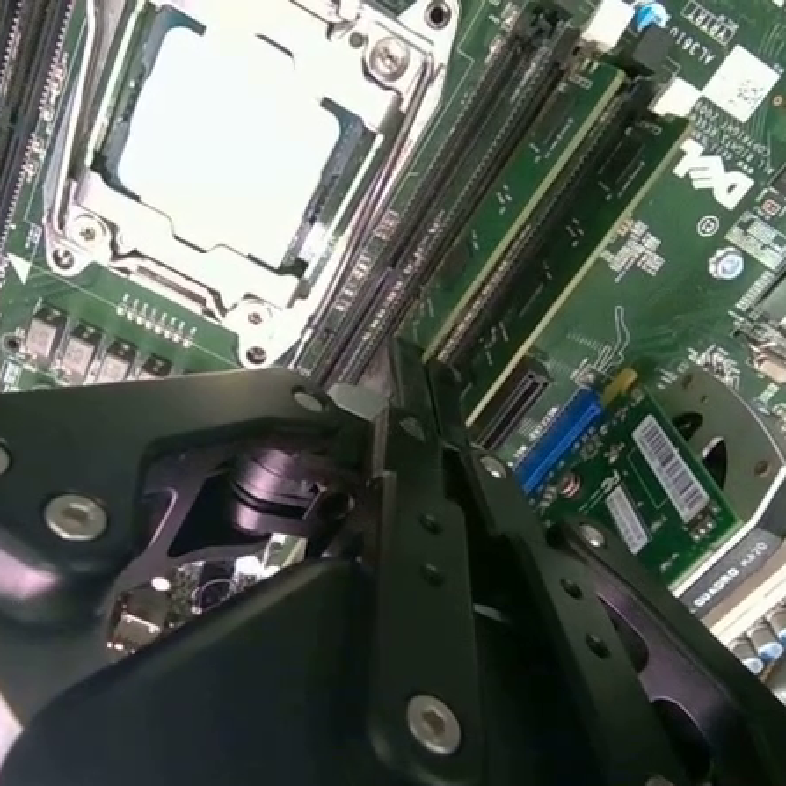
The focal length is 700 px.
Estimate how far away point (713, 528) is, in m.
0.133
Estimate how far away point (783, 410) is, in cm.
19.5
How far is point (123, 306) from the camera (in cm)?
18.7
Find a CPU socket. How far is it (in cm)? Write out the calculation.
Position in the image: (238, 145)
Endpoints: (67, 113), (392, 194)
Span in the image = √((392 − 67)² + (194 − 113)²) = 335 px
True span ≈ 7.8 cm
Distance from the camera = focal length × true span / span in the image = 700 × 7.8 / 335 = 16.3 cm
